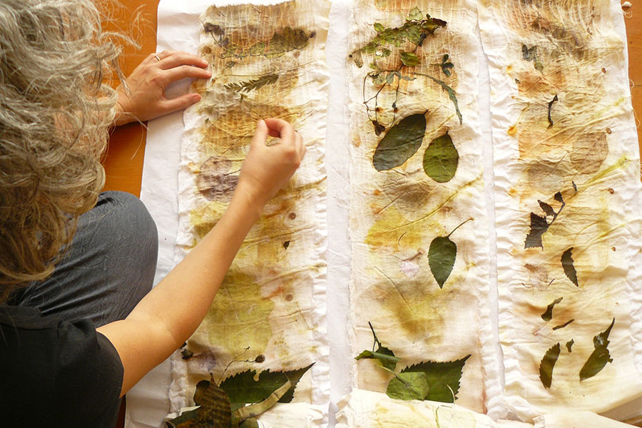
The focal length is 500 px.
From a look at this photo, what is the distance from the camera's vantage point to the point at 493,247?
0.71 m

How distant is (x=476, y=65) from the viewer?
770mm

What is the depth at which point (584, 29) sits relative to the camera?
2.55 ft

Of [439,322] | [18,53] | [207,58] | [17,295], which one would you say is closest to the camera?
[18,53]

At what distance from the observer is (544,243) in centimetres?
70

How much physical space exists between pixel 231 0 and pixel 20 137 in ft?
1.70

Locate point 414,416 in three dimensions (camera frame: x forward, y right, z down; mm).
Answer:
(625, 117, 253)

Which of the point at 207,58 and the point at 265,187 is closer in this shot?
the point at 265,187

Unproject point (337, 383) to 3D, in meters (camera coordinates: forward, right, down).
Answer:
(0.67, 0.02, 0.23)

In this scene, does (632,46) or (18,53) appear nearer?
(18,53)

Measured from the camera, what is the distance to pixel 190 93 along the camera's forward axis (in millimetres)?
791

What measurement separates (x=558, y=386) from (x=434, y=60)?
0.49 metres

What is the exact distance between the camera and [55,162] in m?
0.43

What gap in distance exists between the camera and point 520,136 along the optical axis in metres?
0.74

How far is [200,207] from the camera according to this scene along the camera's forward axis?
2.41 ft

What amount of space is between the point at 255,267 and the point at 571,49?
0.58 meters

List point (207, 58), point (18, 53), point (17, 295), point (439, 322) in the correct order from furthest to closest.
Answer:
point (207, 58) > point (439, 322) > point (17, 295) > point (18, 53)

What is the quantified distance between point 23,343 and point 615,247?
2.37 feet

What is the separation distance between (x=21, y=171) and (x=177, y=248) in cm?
33

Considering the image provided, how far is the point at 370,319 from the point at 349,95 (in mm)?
336

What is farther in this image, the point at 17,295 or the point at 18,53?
the point at 17,295

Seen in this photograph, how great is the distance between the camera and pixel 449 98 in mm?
752

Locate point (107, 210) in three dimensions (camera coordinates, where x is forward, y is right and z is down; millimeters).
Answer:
(649, -277, -4)
